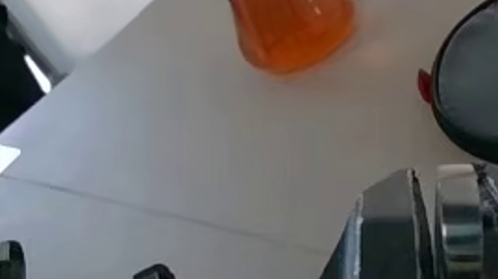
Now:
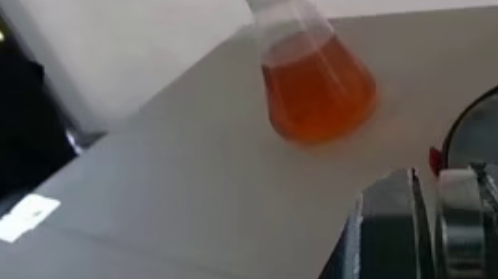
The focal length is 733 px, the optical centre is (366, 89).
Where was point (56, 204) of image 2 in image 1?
[16, 153]
